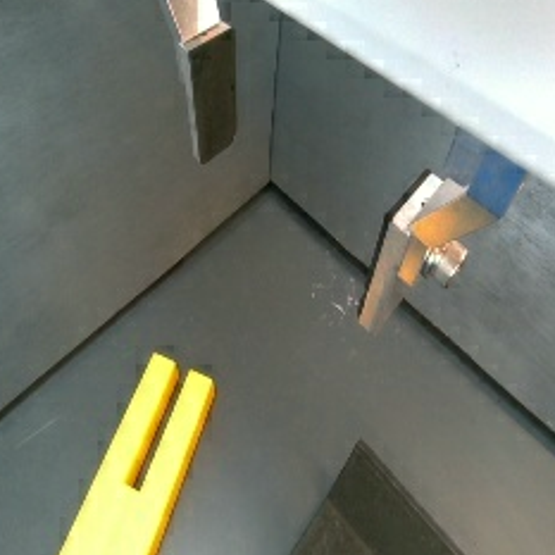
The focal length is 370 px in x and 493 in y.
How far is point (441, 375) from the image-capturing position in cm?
31.7

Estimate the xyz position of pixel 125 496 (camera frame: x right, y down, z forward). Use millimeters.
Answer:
(-102, 110, 241)

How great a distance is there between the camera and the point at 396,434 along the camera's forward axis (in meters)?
0.291

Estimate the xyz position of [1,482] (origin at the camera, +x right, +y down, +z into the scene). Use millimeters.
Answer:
(-203, 113, 260)

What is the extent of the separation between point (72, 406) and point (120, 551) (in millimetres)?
106

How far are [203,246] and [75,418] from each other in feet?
0.537

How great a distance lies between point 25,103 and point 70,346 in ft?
0.488

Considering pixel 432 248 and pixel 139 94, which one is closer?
pixel 432 248

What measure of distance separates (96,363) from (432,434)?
0.278 metres

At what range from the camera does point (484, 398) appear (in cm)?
30.9

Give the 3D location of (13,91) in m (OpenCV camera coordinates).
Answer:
(-0.204, -0.108, 0.279)

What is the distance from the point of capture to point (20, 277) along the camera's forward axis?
0.283m

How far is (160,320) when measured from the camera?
332 mm

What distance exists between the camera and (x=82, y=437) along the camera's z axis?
27.8 cm

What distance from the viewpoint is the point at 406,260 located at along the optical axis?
11.5cm

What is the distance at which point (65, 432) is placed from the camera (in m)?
0.279

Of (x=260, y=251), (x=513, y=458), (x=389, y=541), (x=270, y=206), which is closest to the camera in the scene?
(x=389, y=541)

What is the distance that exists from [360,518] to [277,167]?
0.888ft

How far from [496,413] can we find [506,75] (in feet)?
0.974

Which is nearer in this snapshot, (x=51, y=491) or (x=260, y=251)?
(x=51, y=491)

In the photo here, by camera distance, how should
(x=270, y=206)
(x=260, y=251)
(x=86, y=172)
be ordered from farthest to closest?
(x=270, y=206), (x=260, y=251), (x=86, y=172)

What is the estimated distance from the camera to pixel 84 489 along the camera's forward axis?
260mm
